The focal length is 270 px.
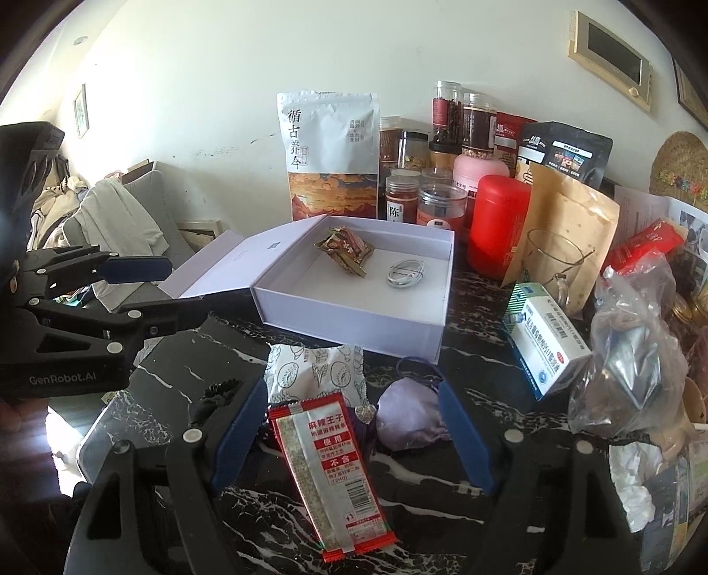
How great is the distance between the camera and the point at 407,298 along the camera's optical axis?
36.9cm

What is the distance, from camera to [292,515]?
0.173 metres

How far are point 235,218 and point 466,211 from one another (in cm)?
76.6

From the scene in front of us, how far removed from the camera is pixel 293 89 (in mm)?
517

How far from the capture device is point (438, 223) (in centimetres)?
41.3

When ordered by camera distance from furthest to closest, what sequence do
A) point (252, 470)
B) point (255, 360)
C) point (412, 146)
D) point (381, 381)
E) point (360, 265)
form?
point (412, 146)
point (360, 265)
point (255, 360)
point (381, 381)
point (252, 470)

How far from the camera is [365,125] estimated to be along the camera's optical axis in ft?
1.202

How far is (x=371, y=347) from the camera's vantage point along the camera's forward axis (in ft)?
0.997

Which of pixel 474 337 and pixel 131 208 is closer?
pixel 474 337

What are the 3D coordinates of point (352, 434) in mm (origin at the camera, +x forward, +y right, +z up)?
(193, 1, -98)

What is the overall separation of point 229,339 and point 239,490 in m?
0.198

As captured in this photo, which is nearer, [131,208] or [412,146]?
[412,146]

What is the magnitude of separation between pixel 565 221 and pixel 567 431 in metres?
0.275

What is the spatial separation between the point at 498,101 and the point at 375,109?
291mm

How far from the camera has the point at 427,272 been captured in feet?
1.352

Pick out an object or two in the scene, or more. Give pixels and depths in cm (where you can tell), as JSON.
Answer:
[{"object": "brown bag", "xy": [571, 235], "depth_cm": 27.6}, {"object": "big white bag", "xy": [329, 155], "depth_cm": 40.9}, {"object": "white packet", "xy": [309, 376], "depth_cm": 23.2}, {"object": "red packet", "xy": [329, 473], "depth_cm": 17.4}, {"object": "red can", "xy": [498, 221], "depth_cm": 33.9}, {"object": "crumpled clear bag", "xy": [632, 354]}]

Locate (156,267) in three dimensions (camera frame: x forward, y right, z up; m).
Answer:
(0.161, -0.143, 0.028)

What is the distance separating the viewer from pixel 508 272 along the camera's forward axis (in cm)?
35.7
